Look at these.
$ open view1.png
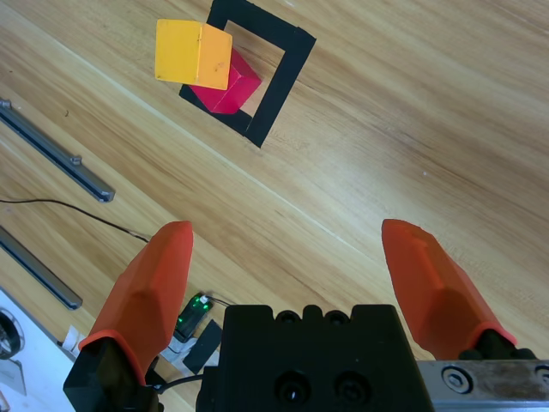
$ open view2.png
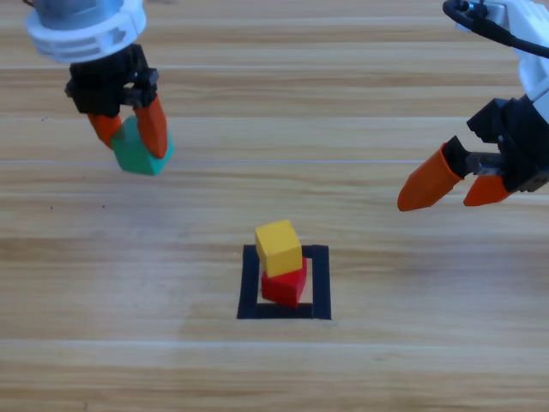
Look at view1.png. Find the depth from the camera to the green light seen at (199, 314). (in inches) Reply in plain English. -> Close to 14.7 inches.
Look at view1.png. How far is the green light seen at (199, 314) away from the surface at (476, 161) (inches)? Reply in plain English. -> It's about 12.0 inches.
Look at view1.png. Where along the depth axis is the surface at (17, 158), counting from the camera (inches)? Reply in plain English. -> That's 18.0 inches.
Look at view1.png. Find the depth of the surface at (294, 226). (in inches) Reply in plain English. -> Around 12.5 inches.
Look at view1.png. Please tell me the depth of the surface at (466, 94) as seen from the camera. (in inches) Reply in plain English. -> The camera is 9.4 inches from the surface at (466, 94).
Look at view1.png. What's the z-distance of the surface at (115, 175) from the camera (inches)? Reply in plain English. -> Close to 15.4 inches.
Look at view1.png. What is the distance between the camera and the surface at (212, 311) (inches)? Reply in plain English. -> Depth: 15.1 inches.
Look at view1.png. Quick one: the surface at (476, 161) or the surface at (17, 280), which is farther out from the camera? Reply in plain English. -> the surface at (17, 280)
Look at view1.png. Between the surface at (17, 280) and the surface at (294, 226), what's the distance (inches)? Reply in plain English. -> approx 19.3 inches
